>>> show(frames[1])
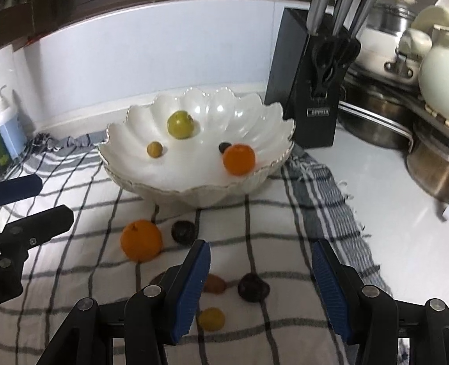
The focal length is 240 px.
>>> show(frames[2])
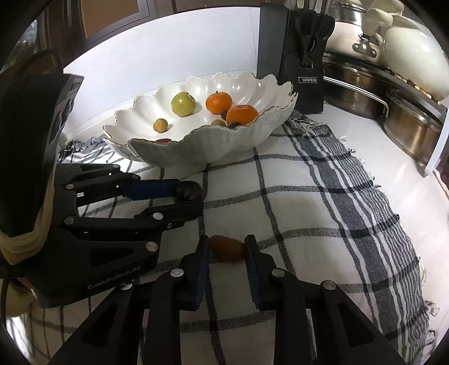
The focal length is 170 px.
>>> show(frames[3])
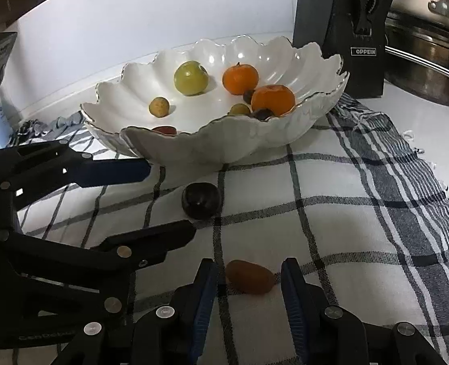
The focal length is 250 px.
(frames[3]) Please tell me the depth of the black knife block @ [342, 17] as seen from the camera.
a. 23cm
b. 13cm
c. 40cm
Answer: a.
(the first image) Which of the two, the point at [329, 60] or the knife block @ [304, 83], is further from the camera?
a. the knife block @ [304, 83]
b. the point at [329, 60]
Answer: a.
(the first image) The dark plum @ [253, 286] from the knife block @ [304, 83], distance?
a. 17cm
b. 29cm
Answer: b.
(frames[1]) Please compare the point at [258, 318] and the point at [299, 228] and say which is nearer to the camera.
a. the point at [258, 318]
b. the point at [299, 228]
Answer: a.
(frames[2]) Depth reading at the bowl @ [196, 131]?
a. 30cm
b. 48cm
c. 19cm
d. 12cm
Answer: d.
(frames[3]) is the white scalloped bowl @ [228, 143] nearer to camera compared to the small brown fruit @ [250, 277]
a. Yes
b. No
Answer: b.
